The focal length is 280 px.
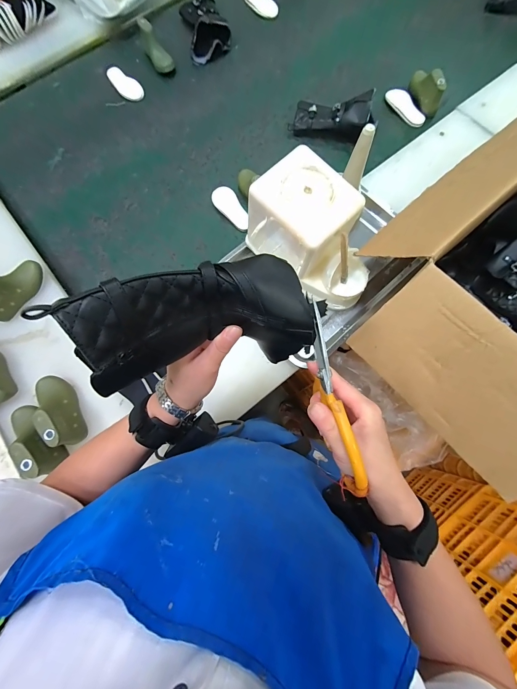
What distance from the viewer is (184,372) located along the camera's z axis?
274 millimetres

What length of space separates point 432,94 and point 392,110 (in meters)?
0.092

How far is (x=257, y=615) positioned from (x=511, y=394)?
1.256 ft

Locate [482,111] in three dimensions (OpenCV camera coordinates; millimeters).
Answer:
(551, -573, 694)

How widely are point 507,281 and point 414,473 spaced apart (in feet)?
3.005

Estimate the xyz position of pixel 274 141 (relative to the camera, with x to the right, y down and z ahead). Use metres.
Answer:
(0.042, -0.544, 0.757)

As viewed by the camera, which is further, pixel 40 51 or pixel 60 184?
pixel 40 51

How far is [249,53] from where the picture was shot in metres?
0.821

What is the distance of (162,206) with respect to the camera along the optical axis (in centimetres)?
69.6

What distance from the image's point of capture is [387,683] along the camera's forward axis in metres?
0.141

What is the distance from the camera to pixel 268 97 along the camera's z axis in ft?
2.549

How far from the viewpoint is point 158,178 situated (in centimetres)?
70.4

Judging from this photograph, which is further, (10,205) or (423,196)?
(10,205)

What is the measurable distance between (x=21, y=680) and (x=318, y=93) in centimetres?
109.8

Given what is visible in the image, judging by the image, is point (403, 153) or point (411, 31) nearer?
point (403, 153)

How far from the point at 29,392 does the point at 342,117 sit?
92.4cm

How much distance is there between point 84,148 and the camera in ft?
2.430

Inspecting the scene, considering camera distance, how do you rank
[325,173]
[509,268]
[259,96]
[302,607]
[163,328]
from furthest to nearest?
[259,96] > [509,268] > [325,173] > [163,328] > [302,607]

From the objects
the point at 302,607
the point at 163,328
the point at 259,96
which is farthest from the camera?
the point at 259,96

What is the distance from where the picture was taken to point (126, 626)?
0.438 feet

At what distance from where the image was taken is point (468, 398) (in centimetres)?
37.4

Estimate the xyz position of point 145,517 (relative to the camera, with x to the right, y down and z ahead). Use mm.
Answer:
(-72, 110, 180)

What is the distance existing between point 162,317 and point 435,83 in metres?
0.946
